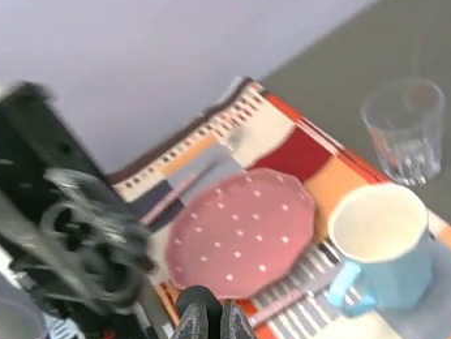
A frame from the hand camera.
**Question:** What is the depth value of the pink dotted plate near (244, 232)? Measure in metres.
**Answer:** About 0.631m.

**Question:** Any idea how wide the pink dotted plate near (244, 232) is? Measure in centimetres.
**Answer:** About 19.5cm.

